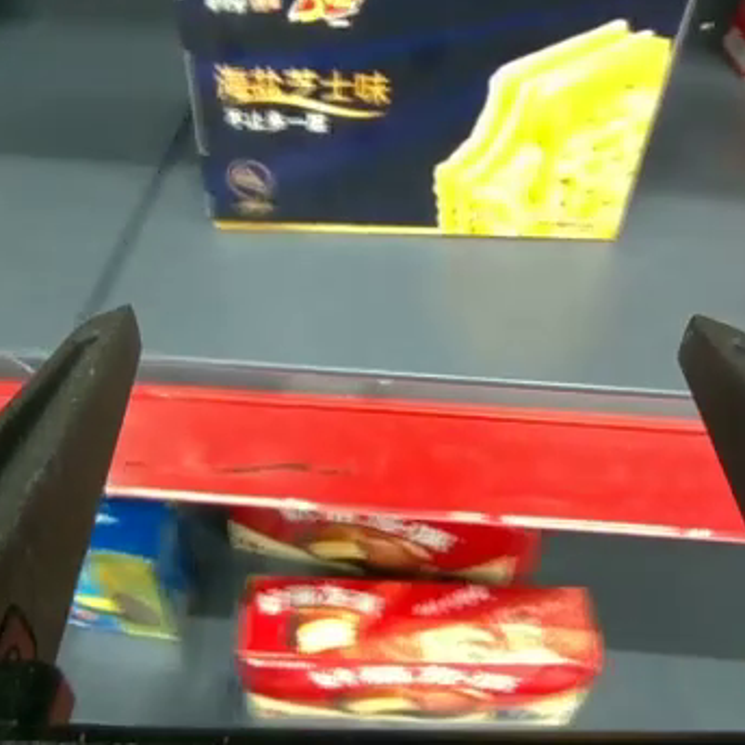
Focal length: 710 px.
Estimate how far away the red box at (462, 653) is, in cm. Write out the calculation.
Real span: about 26.2 cm
Edges: (239, 645), (600, 658)
Apparent span = sqrt((600 - 239)^2 + (658 - 645)^2) = 361 px
Depth = focal length * real span / apparent span = 710 * 26.2 / 361 = 51.5 cm
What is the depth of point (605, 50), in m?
0.25
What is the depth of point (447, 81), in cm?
25.8
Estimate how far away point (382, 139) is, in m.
0.27
